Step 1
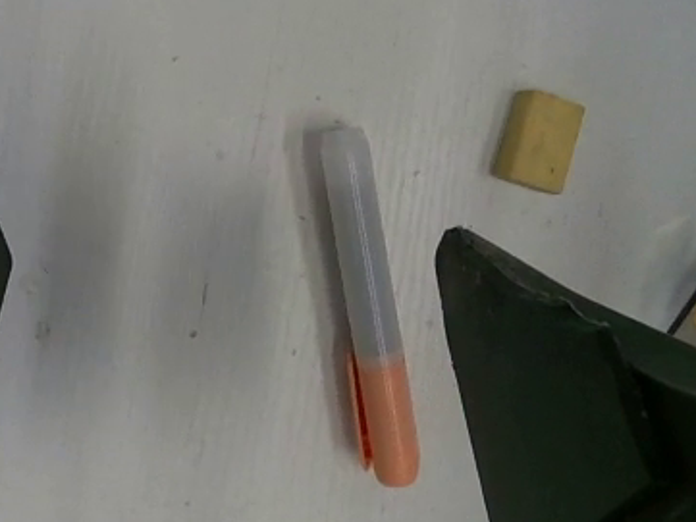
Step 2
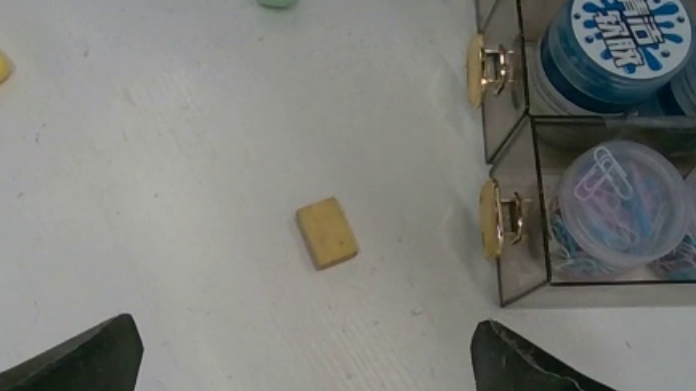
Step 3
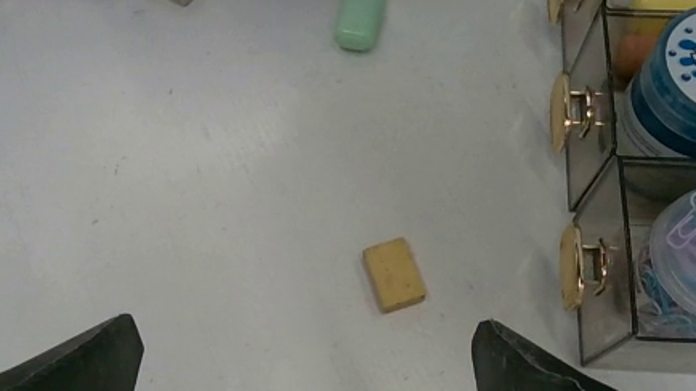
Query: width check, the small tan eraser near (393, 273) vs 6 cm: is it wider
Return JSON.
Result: {"estimate": false}
